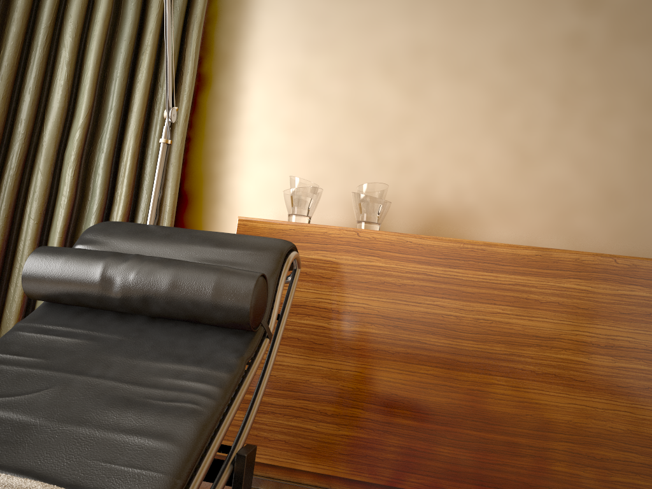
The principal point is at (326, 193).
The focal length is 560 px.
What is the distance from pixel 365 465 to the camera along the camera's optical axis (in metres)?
1.82

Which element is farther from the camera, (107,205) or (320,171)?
(320,171)

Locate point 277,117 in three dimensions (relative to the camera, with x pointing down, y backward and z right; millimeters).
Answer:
(-347, -2555, -218)

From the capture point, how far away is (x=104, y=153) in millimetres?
2184

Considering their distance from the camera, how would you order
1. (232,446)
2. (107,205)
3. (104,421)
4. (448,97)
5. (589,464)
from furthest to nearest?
(448,97) > (107,205) > (589,464) > (232,446) > (104,421)

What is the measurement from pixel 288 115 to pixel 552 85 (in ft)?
3.76

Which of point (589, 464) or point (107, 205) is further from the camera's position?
point (107, 205)

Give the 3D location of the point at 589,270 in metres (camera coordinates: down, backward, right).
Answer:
(0.25, -1.81, 0.85)

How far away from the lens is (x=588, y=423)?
173 cm

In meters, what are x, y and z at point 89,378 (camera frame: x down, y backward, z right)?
(0.37, -1.12, -0.47)

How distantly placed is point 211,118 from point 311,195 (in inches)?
30.4

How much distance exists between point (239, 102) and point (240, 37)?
319mm

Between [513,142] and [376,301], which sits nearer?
[376,301]

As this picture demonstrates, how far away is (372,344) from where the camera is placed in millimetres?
1881

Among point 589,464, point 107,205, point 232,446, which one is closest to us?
point 232,446

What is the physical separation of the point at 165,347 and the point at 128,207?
1.12 meters

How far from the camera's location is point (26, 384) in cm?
110

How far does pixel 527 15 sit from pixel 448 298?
1353 millimetres

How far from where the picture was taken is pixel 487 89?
7.94 feet

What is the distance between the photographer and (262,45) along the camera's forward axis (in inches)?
104

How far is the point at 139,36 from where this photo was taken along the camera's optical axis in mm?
2358

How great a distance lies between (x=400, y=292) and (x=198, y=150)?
1.21 metres

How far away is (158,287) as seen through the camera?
4.04ft
